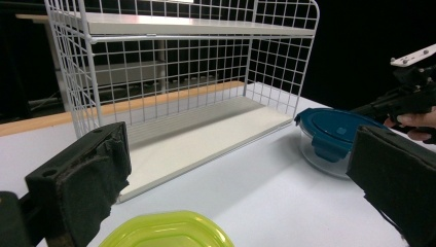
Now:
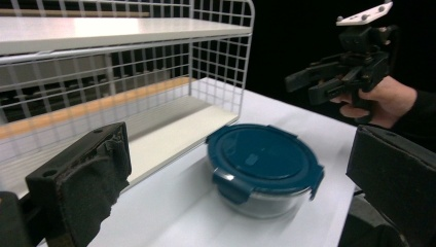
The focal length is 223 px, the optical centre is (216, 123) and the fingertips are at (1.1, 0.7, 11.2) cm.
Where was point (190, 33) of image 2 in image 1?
[252, 30]
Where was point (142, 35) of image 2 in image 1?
[207, 28]
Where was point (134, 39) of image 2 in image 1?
[201, 31]
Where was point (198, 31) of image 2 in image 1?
[260, 28]
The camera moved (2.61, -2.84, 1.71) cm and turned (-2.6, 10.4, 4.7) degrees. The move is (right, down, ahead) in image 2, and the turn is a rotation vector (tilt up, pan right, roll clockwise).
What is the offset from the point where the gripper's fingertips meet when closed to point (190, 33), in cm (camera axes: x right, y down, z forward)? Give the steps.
Match in image 1: (252, 30)
Lens distortion: small
With the camera's turn undone = (252, 30) rotated by (2.6, -10.4, -4.7) degrees = (203, 18)
Parallax in y = 18 − 33 = -15 px
Pixels from centre = 18 − 123 = -105 px
Depth = (focal length × move down − pixels from centre × move ahead) / parallax = (223 × (-2.84) − (-105) × 1.71) / (-15) = (-633.32 − (-179.55)) / (-15) = -453.77 / (-15) = 30.3 cm
Right of the camera = (x − centre x) × depth / focal length = (190 − 216) × 30.3 / 223 = -3.5 cm
Down from the camera = (y − centre y) × depth / focal length = (33 − 123) × 30.3 / 223 = -12.2 cm
Offset = (right, down, depth) − fingertips = (-3.5, -12.2, 30.3) − (1.1, 0.7, 11.2) = (-4.6, -12.9, 19.1) cm
Would closing now pinch that exact spot? no
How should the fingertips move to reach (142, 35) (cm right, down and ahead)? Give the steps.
Match in image 1: (207, 28)
Lens distortion: small
With the camera's turn undone = (207, 28) rotated by (2.6, -10.4, -4.7) degrees = (156, 16)
Parallax in y = 16 − 35 = -19 px
Pixels from centre = 16 − 123 = -107 px
Depth = (focal length × move down − pixels from centre × move ahead) / parallax = (223 × (-2.84) − (-107) × 1.71) / (-19) = (-633.32 − (-182.97)) / (-19) = -450.35 / (-19) = 23.7 cm
Right of the camera = (x − centre x) × depth / focal length = (142 − 216) × 23.7 / 223 = -7.9 cm
Down from the camera = (y − centre y) × depth / focal length = (35 − 123) × 23.7 / 223 = -9.4 cm
Offset = (right, down, depth) − fingertips = (-7.9, -9.4, 23.7) − (1.1, 0.7, 11.2) = (-9.0, -10.1, 12.5) cm
Would closing now pinch that exact spot? no
